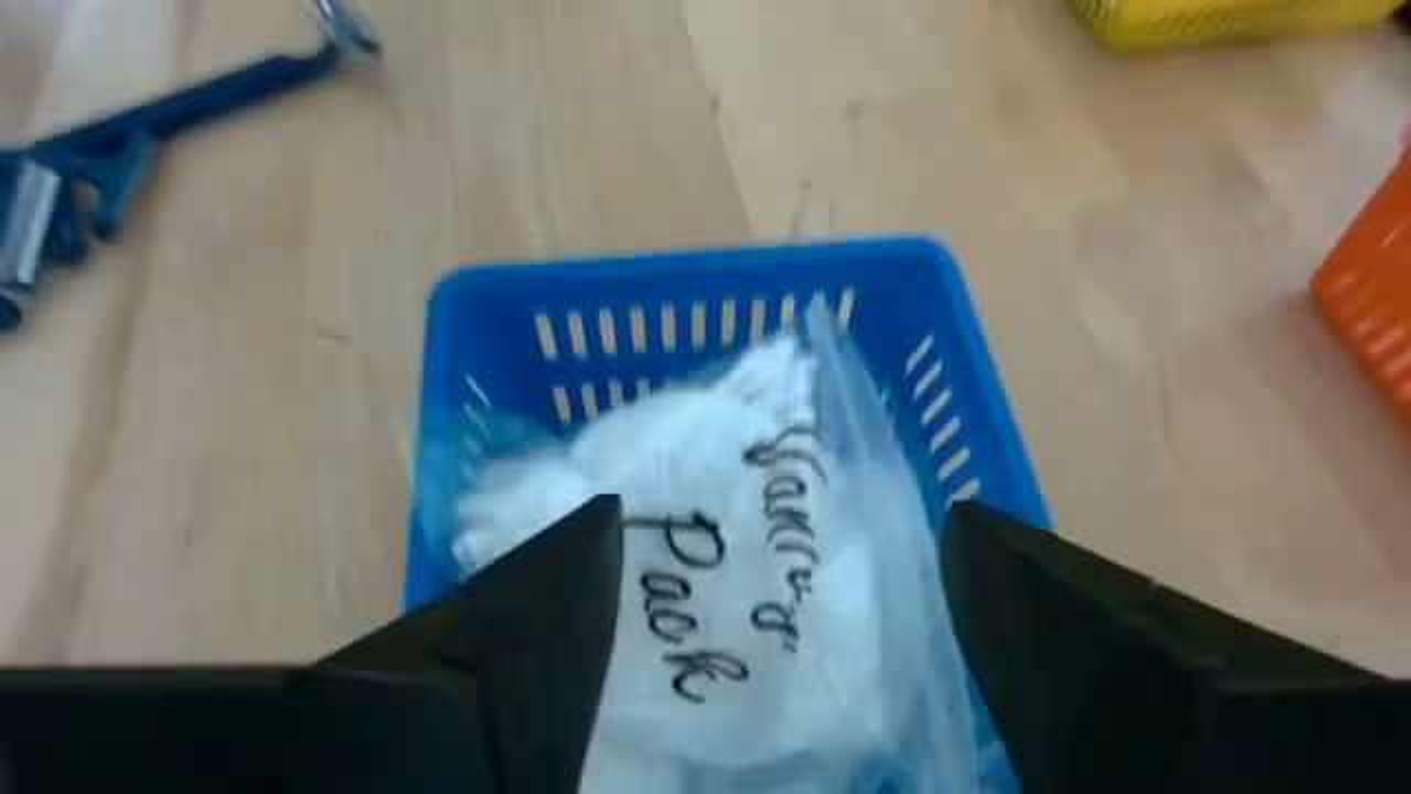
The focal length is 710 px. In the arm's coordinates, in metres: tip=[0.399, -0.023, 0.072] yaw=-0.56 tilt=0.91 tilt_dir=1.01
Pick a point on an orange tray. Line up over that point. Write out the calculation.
Orange tray: pixel (1363, 274)
Where the gripper would land: (769, 556)
Gap right in the picture ≈ 0.178 m
Gap up in the picture ≈ 0.096 m
Picture right, in the arm's axes = (cos(yaw), sin(yaw)) = (cos(-0.56), sin(-0.56)) = (0.847, -0.531)
Picture up, in the arm's axes = (-sin(yaw), cos(yaw)) = (0.531, 0.847)
Move = gap right × picture right + gap up × picture up = 0.178 × (0.847, -0.531) + 0.096 × (0.531, 0.847) = (0.202, -0.013) m
Target = tip + move = (0.399, -0.023) + (0.202, -0.013) = (0.601, -0.036) m
Distance to move = √(0.202² + (-0.013)²) = 0.202 m
Lined up before the move (within 0.02 m)? 0.202 ≥ 0.02, so no
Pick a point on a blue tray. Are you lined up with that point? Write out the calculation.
Blue tray: pixel (561, 338)
Where the gripper would land: (769, 556)
Gap right in the picture ≈ -0.043 m
Gap up in the picture ≈ 0.054 m
Picture right, in the arm's axes = (cos(yaw), sin(yaw)) = (cos(-0.56), sin(-0.56)) = (0.847, -0.531)
Picture up, in the arm's axes = (-sin(yaw), cos(yaw)) = (0.531, 0.847)
Move = gap right × picture right + gap up × picture up = -0.043 × (0.847, -0.531) + 0.054 × (0.531, 0.847) = (-0.008, 0.069) m
Target = tip + move = (0.399, -0.023) + (-0.008, 0.069) = (0.391, 0.046) m
Distance to move = √((-0.008)² + 0.069²) = 0.069 m
Lined up (within 0.02 m)? 0.069 ≥ 0.02, so no
